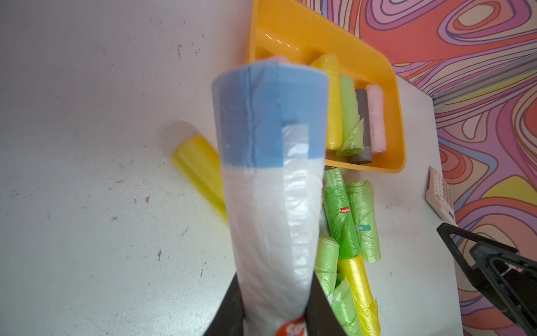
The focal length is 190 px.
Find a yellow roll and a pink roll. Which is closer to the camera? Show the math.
Yellow roll: pixel (327, 63), depth ≈ 34.2 cm
Pink roll: pixel (375, 95), depth ≈ 41.1 cm
Depths: 34.2 < 41.1
Closer to the camera: yellow roll
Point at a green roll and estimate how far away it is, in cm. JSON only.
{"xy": [360, 194], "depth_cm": 34.7}
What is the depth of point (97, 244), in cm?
20.1
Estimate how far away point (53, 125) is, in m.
0.199
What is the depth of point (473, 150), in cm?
60.2
